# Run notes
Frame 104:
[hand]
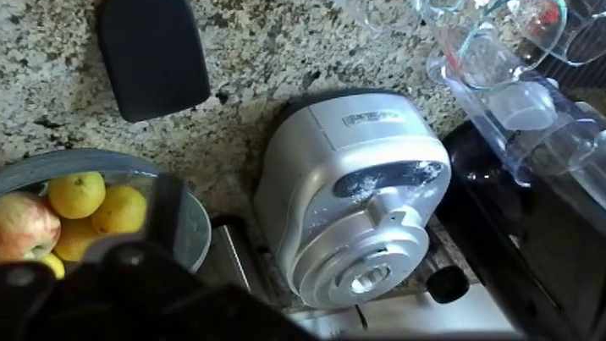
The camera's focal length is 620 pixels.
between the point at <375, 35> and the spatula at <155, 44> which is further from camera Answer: The point at <375, 35>.
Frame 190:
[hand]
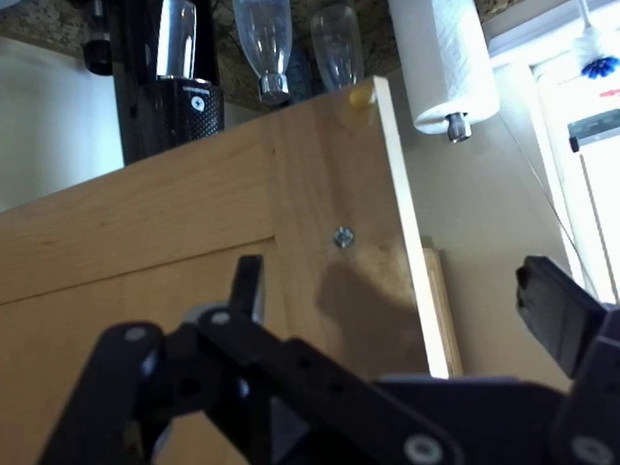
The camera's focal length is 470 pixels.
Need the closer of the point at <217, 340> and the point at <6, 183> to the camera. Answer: The point at <217, 340>.
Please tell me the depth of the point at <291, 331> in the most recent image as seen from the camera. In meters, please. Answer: ~0.190 m.
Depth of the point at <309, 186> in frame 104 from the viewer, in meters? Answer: ~0.673 m.
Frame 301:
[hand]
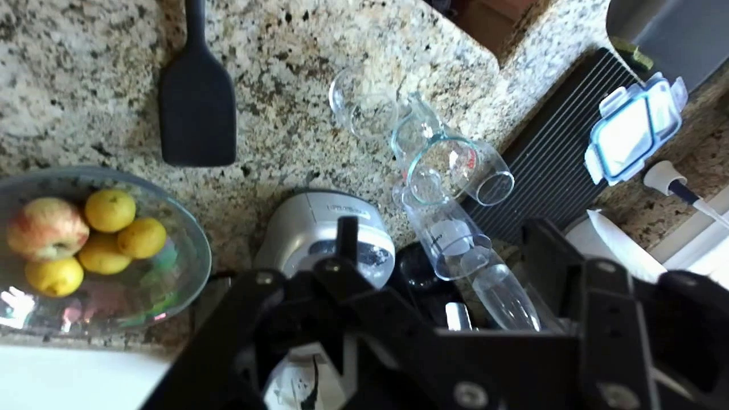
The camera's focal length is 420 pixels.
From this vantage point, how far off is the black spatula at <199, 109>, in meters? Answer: ~0.545 m.
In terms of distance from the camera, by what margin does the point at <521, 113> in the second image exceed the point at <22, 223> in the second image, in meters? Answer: ~0.605 m.
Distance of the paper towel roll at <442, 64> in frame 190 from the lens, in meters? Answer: ~0.761 m.
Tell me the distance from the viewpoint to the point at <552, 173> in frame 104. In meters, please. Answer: ~0.718 m.
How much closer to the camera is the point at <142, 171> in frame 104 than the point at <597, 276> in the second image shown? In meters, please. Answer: 0.209 m.
